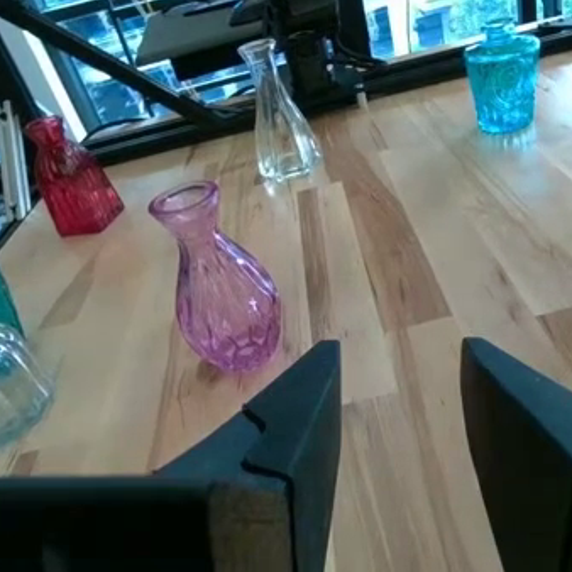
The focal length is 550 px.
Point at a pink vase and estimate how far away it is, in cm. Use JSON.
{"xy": [214, 285], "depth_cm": 30.2}
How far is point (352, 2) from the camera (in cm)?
101.6
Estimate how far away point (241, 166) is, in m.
0.621
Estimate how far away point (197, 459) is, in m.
0.061
